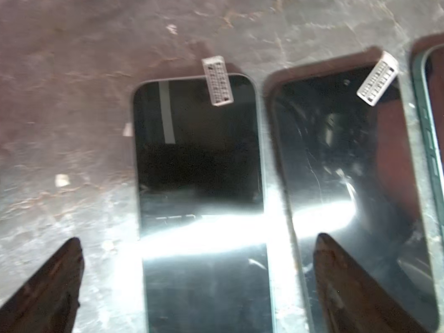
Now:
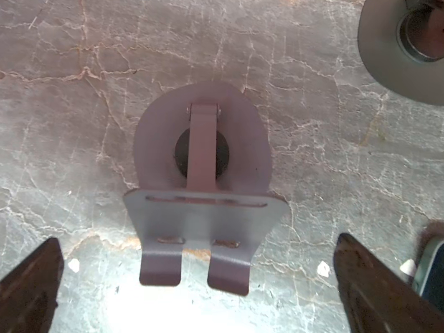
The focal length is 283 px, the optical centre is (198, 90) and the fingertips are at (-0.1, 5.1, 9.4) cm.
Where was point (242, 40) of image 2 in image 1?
out of view
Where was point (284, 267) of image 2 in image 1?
[28, 202]
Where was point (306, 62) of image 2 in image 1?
out of view
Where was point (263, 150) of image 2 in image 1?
out of view
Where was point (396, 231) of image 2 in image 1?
[107, 106]
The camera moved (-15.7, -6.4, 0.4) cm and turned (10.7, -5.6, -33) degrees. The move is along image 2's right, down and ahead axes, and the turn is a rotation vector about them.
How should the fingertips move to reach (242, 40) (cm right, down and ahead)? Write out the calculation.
Same point in image 1: out of view, so can't triangulate
Estimated depth ≈ 19.0 cm
Right of the camera ≈ 2.9 cm
Down from the camera ≈ -3.1 cm
Offset = (right, down, depth) - fingertips = (2.9, -3.1, 19.0) - (-0.1, 5.1, 9.4) = (3.0, -8.2, 9.6) cm
Between the fingers? no
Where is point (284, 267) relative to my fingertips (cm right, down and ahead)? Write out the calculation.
Same point in image 1: (28, 202)
Lens distortion: small
Without the rotation = (28, 202) rotated by (-10.7, 5.6, 33) degrees = (7, 149)
Disparity in x = 7 - 284 = -277 px
Pixels from centre = 7 - 198 = -191 px
Depth = (focal length * move right - pixels from centre * move ahead) / disparity = (283 * (-15.7) - (-191) * 0.4) / (-277) = (-4443.1 - (-76.4)) / (-277) = -4366.7 / (-277) = 15.8 cm
Right of the camera ≈ 4.8 cm
Down from the camera ≈ 9.3 cm
Offset = (right, down, depth) - fingertips = (4.8, 9.3, 15.8) - (-0.1, 5.1, 9.4) = (4.9, 4.2, 6.4) cm
Between the fingers? no
